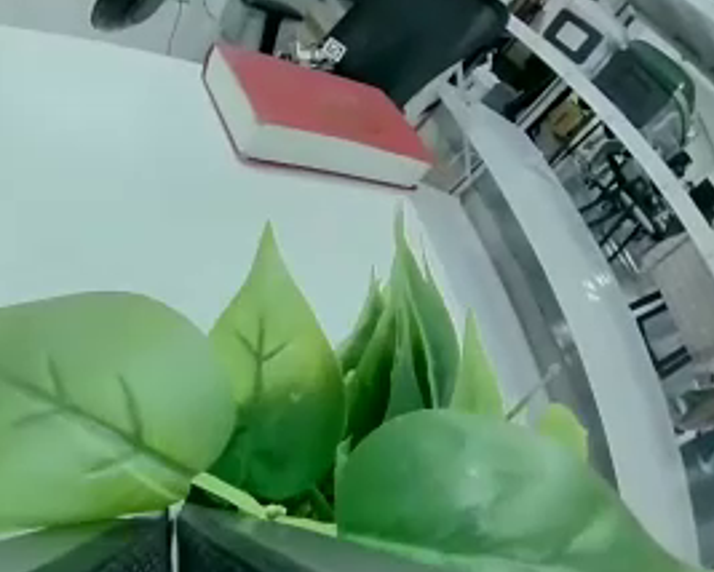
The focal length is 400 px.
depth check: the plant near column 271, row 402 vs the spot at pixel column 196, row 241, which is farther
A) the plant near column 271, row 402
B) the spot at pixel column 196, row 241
B)
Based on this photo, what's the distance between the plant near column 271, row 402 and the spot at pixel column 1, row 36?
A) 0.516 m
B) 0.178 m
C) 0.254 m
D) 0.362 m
A)
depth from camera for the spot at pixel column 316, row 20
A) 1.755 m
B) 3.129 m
B)
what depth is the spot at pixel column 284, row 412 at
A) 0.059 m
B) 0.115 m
B)
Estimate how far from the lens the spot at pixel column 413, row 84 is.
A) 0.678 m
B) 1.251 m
B)
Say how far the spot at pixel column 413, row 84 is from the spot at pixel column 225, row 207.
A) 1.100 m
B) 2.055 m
A)
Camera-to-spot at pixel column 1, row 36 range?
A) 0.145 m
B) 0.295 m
B)
